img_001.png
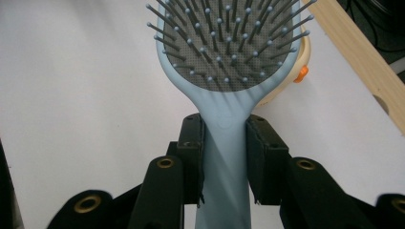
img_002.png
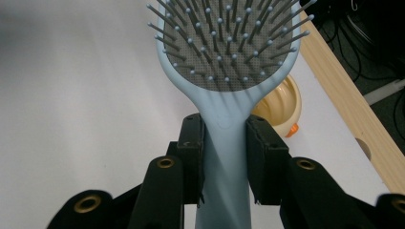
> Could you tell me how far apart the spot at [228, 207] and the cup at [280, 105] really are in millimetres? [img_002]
197 millimeters.
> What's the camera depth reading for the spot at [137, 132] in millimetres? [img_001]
273 millimeters.
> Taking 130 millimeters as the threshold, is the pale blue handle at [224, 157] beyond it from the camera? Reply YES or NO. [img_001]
NO.
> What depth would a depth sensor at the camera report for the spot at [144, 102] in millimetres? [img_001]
286 millimeters.
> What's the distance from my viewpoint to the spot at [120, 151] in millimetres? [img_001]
263 millimeters.
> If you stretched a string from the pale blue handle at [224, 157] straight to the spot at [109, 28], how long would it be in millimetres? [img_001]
317 millimeters.
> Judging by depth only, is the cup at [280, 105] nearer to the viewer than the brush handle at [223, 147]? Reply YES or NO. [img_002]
NO.
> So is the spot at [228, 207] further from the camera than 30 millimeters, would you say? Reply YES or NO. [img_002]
YES.
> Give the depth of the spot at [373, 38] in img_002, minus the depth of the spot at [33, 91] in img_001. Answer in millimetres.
1069 millimeters.
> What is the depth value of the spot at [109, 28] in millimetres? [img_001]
316 millimeters.
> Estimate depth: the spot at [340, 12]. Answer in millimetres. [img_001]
404 millimeters.
